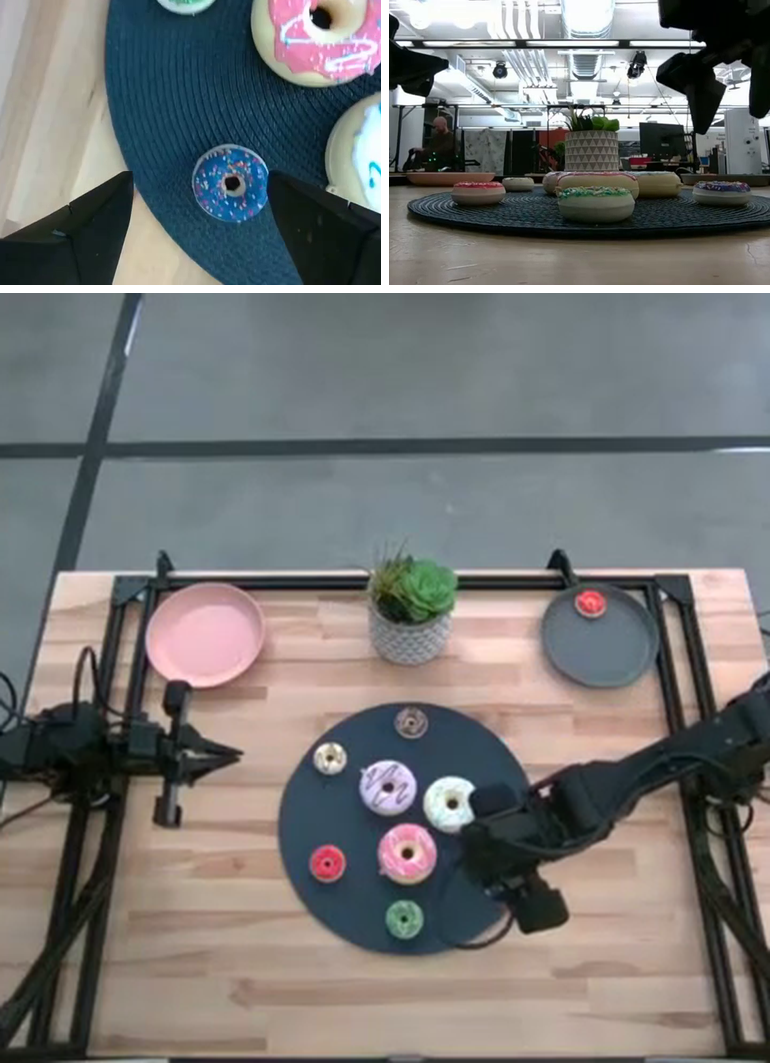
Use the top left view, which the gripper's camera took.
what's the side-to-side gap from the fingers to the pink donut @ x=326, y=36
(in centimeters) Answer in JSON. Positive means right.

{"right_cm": 7.3}

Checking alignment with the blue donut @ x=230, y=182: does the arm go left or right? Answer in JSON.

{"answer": "right"}

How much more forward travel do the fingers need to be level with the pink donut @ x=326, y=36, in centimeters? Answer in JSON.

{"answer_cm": 6.3}

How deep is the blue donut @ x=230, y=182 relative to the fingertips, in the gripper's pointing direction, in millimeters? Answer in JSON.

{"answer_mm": 55}

